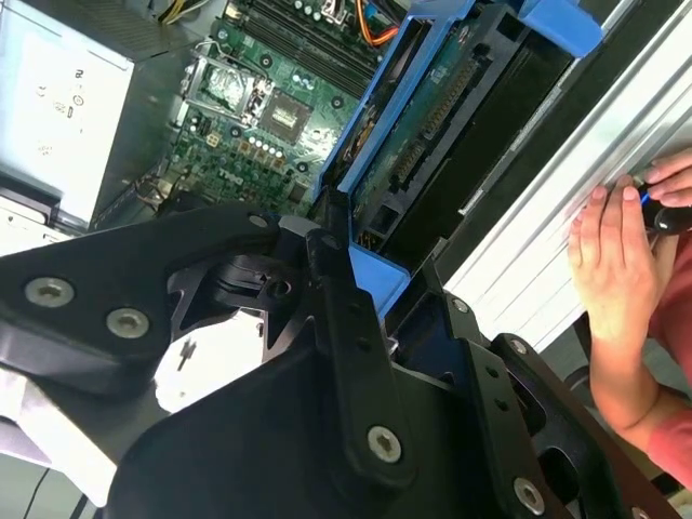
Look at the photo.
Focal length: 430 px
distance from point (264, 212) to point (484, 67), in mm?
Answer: 67 mm
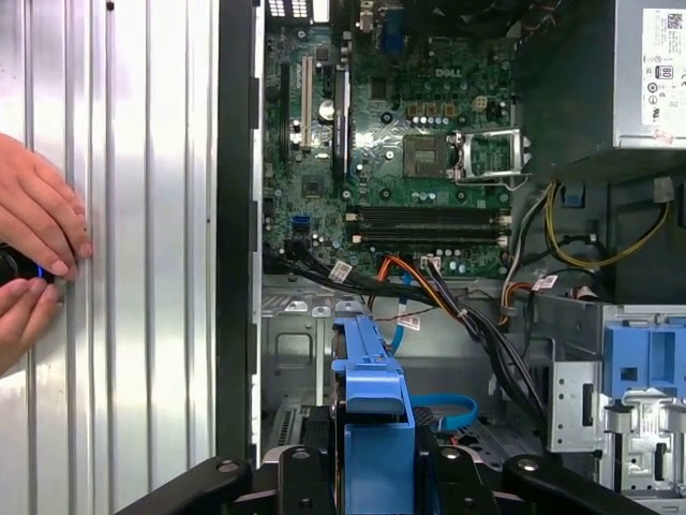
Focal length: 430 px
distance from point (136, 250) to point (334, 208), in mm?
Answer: 206 mm
